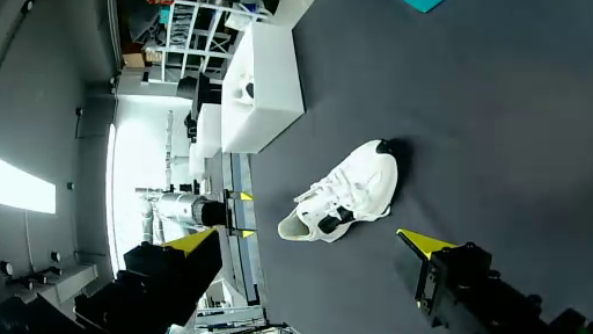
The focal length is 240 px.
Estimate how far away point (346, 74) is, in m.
0.501
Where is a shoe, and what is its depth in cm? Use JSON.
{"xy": [356, 193], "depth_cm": 35.4}
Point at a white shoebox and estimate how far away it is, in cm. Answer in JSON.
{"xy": [263, 59], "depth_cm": 62.7}
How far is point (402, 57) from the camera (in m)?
0.374
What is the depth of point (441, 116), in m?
0.314
